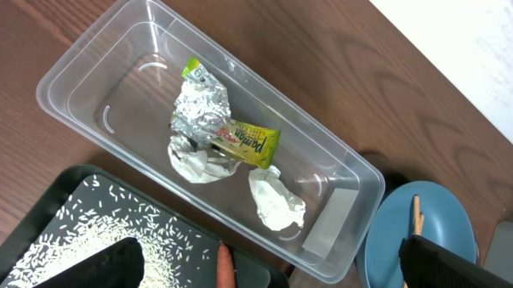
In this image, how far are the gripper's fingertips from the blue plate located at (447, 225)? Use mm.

438

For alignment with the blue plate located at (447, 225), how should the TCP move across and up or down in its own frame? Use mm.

275 right, 216 down

